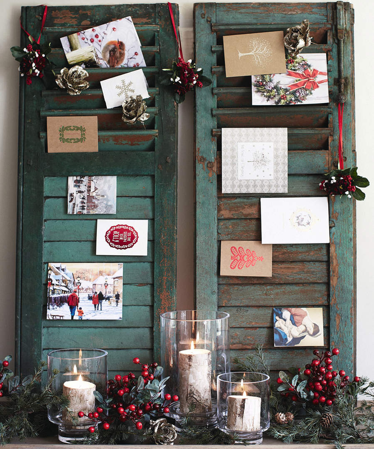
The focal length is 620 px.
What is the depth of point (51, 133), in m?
1.485
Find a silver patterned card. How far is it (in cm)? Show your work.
Position in the image: (254, 160)
Opposite edges: (222, 145), (287, 175)
Size in the image = √((287 − 222)² + (175 − 145)²) = 72 px
True size ≈ 16.8 cm
Depth = focal length × true size ÷ size in the image = 620 × 16.8 ÷ 72 = 144.7 cm
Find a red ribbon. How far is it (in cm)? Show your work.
Position in the image: (340, 134)
Opposite edges: (340, 102), (340, 169)
Size in the image = 169 − 102 = 67 px
True size ≈ 15.7 cm
Depth = focal length × true size ÷ size in the image = 620 × 15.7 ÷ 67 = 145.3 cm
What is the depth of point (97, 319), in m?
1.456
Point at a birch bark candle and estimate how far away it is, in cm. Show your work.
Position in the image: (194, 380)
Opposite edges: (192, 341), (195, 412)
Size in the image = √((195 − 192)² + (412 − 341)²) = 71 px
True size ≈ 14.7 cm
Depth = focal length × true size ÷ size in the image = 620 × 14.7 ÷ 71 = 128.4 cm
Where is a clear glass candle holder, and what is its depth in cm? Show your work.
Position in the image: (195, 361)
Opposite edges: (195, 310), (195, 424)
Size in the image = 424 − 310 = 114 px
True size ≈ 24.1 cm
Depth = focal length × true size ÷ size in the image = 620 × 24.1 ÷ 114 = 131.1 cm
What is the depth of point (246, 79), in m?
1.490
